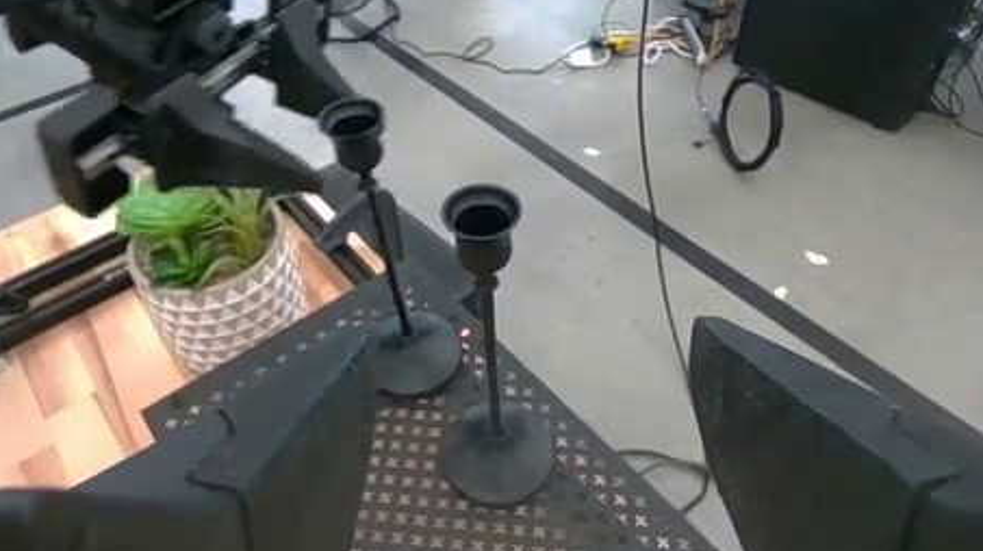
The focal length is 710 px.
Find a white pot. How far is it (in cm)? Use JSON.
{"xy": [215, 319], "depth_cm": 57.1}
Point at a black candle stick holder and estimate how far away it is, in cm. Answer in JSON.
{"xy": [495, 439], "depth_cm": 42.2}
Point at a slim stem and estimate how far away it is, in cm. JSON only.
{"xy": [487, 285], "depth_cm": 31.2}
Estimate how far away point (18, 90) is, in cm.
254.7
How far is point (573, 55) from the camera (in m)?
2.672
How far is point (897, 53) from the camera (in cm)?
216.4
